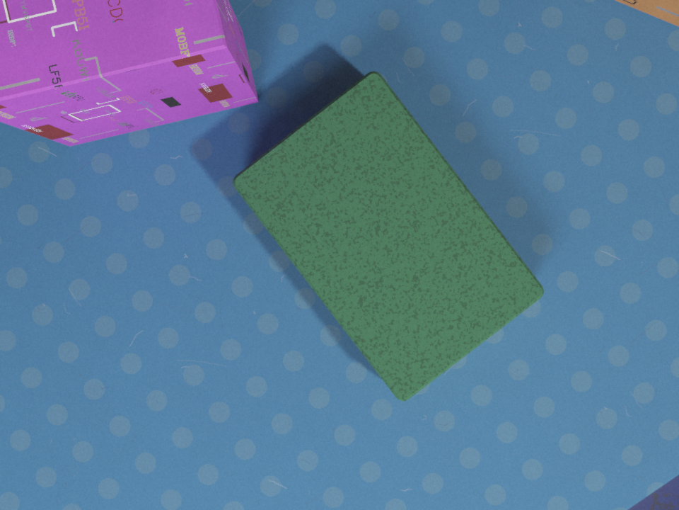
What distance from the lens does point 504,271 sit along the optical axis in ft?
0.971

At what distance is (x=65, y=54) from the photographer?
23.0 centimetres

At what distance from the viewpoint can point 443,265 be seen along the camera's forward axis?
0.971ft

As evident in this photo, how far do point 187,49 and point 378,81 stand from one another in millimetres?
88

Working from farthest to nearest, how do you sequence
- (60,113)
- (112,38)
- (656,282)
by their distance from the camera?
(656,282), (60,113), (112,38)

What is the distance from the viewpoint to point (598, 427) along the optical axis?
322 mm

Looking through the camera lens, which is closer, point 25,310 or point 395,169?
point 395,169

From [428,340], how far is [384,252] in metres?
0.036

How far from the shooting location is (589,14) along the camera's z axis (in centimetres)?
32.0

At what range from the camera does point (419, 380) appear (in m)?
0.297

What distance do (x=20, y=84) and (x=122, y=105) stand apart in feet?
0.150

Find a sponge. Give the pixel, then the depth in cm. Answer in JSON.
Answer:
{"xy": [388, 236], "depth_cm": 29.6}

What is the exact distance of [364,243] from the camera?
296mm

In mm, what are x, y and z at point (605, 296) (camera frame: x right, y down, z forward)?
(107, 17, 322)

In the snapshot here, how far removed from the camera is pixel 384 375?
0.973ft

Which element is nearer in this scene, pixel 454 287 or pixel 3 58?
pixel 3 58

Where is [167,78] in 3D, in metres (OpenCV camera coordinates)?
(-0.054, -0.055, 0.250)

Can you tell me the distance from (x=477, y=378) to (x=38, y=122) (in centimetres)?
19.0
